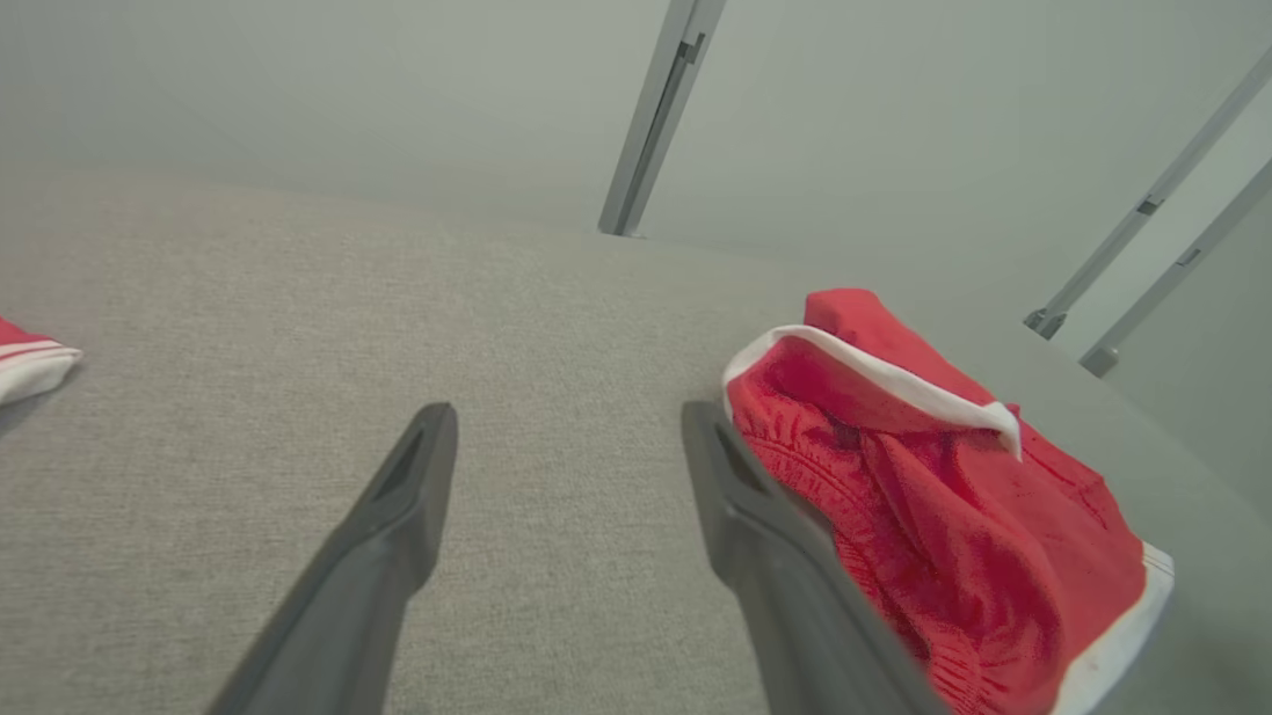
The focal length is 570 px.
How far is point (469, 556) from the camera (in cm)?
20.7
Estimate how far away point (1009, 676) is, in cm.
18.6
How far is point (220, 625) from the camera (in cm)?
16.9
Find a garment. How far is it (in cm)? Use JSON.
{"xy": [1001, 566], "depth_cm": 20.0}
